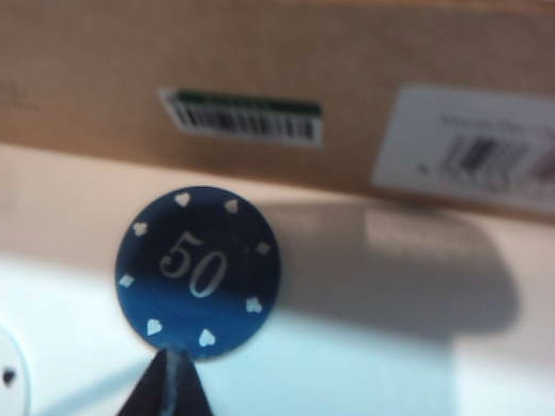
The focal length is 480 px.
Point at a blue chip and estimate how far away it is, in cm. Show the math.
Pixel: (197, 265)
Endpoints: (119, 249), (276, 292)
Apparent size = sqrt((276 - 119)^2 + (292 - 249)^2) = 163 px
Physical size: about 3.8 cm
Distance from the camera = focal length * physical size / apparent size = 480 * 3.8 / 163 = 11.2 cm
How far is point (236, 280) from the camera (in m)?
0.108
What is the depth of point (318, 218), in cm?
11.2
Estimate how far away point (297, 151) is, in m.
0.094
